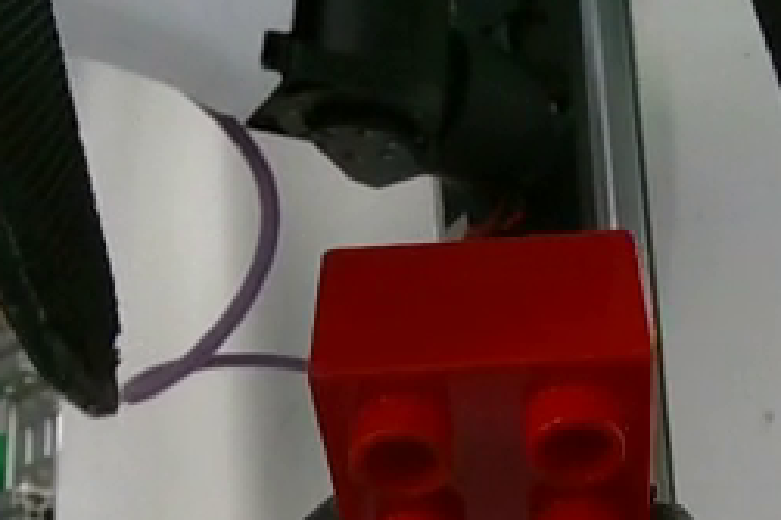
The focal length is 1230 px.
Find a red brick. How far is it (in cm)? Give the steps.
Position in the image: (486, 487)
Endpoints: (337, 504), (651, 486)
Apparent size = √((651 − 337)² + (504 − 486)²) = 315 px
Physical size ≈ 3.1 cm
Distance = focal length × physical size ÷ apparent size = 1230 × 3.1 ÷ 315 = 12.1 cm
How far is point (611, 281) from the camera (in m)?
0.118
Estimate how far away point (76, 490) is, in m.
0.818
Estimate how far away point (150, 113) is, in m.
0.827
